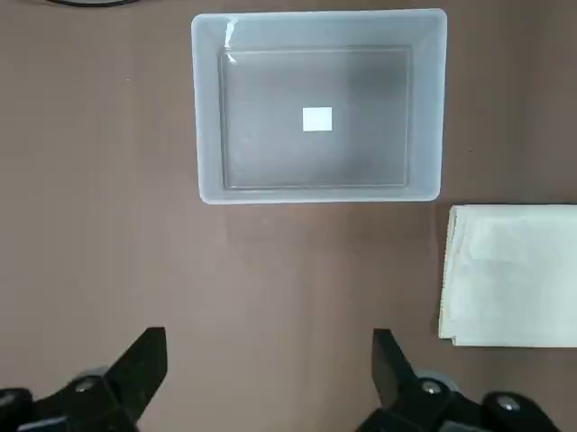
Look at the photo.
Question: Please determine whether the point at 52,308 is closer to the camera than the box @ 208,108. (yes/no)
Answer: no

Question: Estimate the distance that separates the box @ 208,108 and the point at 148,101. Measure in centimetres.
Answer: The distance is about 12.8 centimetres.

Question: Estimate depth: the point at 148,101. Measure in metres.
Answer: The depth is 0.551 metres.

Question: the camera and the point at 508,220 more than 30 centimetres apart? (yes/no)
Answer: yes

